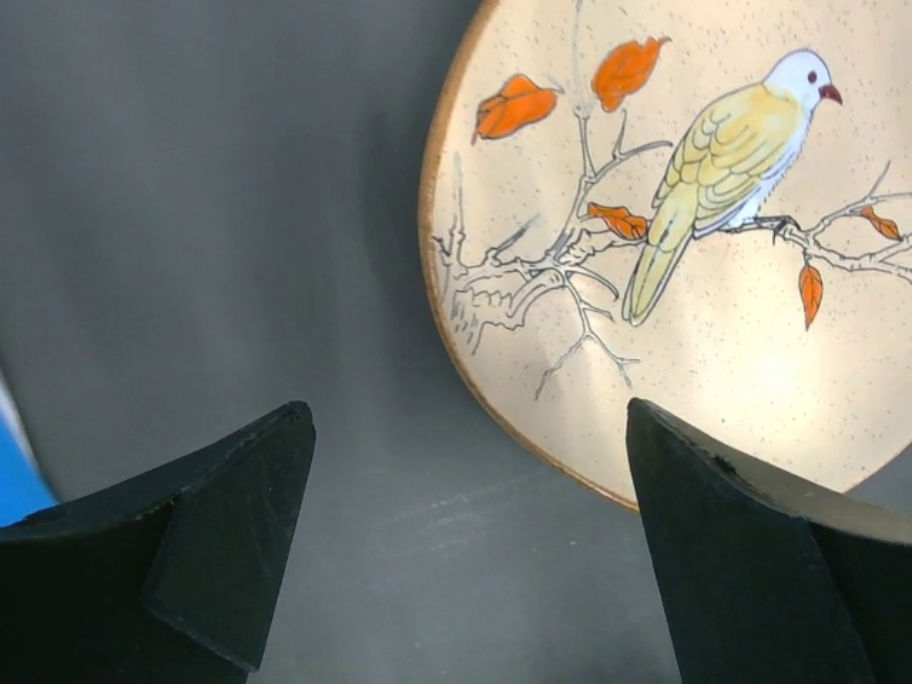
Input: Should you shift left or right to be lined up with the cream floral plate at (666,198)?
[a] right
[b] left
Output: [a] right
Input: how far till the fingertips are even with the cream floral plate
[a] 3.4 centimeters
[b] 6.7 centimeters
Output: [b] 6.7 centimeters
